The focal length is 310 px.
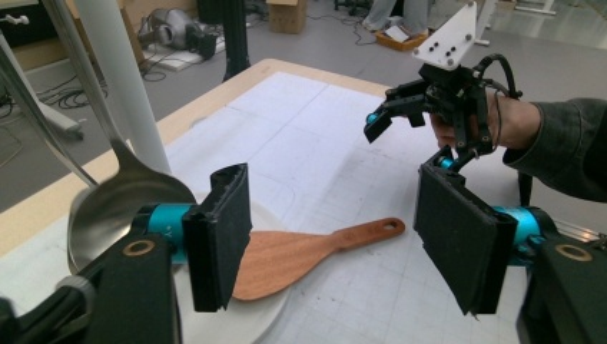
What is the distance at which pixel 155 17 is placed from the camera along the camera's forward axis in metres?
2.255

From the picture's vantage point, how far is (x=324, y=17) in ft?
10.893

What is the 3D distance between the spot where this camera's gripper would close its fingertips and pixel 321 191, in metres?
0.311

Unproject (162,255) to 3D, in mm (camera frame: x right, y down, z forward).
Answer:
(-29, 17, 64)

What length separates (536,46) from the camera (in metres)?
2.990

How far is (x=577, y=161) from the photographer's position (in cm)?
34.1

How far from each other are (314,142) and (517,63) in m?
2.875

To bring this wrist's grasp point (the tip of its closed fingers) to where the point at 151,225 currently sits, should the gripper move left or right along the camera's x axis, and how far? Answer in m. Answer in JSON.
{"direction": "left", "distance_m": 0.048}

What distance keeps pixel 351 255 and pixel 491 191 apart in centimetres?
24.7

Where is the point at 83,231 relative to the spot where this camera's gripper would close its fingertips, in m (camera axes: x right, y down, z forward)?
(-0.132, 0.026, 0.058)

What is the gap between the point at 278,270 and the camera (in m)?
0.306

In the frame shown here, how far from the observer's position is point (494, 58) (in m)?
0.301

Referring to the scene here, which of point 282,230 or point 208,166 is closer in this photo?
point 282,230

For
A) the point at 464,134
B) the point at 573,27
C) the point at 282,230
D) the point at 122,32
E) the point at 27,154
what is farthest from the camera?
the point at 573,27

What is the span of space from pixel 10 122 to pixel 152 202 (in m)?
2.004

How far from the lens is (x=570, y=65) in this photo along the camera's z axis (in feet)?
8.604

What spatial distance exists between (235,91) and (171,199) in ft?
1.706

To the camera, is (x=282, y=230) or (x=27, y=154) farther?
(x=27, y=154)

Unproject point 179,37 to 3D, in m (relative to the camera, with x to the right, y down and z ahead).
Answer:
(-0.909, -0.979, 2.262)

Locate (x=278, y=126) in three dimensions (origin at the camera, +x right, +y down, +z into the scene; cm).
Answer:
(-4.4, -7.8, 53.9)

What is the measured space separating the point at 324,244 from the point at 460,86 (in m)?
0.219

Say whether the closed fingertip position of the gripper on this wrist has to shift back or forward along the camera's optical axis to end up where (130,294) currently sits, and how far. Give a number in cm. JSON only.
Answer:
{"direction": "back", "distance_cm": 6.0}

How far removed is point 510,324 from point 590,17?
544.6 cm

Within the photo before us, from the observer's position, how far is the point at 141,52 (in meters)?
2.075

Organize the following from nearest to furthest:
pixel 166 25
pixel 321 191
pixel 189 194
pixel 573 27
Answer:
pixel 189 194 < pixel 321 191 < pixel 166 25 < pixel 573 27

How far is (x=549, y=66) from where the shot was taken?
8.452 feet

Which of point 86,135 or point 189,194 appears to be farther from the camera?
point 86,135
